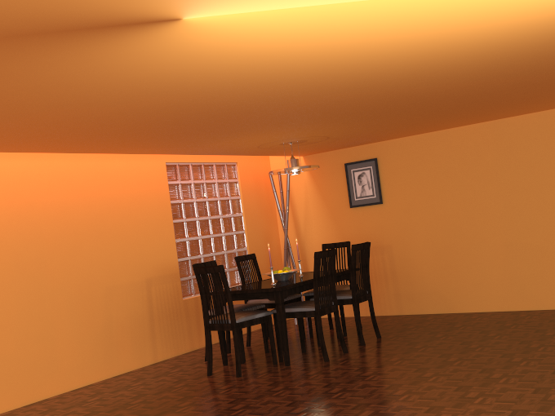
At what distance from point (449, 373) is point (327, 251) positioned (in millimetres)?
1343

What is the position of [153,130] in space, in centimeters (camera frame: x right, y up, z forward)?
(-78, 48, 453)

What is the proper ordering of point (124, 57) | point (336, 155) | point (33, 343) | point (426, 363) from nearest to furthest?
point (124, 57)
point (426, 363)
point (33, 343)
point (336, 155)

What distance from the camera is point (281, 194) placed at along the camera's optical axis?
7612mm

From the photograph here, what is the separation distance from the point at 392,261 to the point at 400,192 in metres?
0.68

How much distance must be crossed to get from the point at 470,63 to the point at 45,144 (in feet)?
8.49

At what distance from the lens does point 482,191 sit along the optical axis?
6.61 meters

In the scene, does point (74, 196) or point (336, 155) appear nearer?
point (74, 196)

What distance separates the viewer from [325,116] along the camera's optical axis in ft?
16.0

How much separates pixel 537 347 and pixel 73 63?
364 cm

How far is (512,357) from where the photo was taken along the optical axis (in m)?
4.64

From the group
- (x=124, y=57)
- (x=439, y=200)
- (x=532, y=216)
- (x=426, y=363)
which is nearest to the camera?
(x=124, y=57)

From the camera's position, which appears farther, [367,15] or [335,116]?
[335,116]

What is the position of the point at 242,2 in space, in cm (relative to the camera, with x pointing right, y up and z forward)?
(-11, 62, 220)

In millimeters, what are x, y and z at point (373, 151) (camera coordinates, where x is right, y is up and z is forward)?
(946, 559, 7193)

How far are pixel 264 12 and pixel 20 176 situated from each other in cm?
340

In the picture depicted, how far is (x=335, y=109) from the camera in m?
4.64

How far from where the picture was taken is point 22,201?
5.17 meters

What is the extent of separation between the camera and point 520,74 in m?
4.22

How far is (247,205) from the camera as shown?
7.45m

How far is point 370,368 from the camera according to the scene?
484 centimetres

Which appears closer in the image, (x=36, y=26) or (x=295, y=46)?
(x=36, y=26)

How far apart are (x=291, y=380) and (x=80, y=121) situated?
7.12ft
